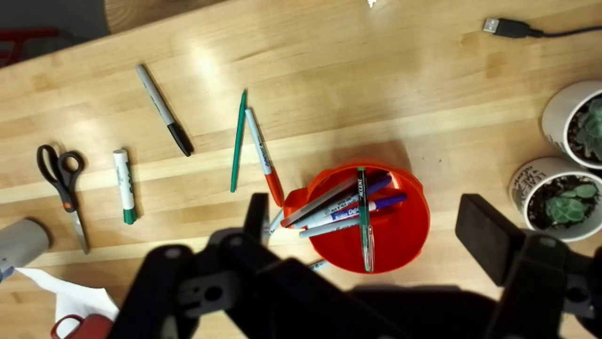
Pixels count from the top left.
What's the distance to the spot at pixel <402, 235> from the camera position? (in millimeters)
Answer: 444
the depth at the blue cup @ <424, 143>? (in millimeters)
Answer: Not in frame
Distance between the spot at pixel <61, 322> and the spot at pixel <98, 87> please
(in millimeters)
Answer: 483
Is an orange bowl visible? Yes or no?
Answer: Yes
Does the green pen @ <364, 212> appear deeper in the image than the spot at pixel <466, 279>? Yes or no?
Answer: No
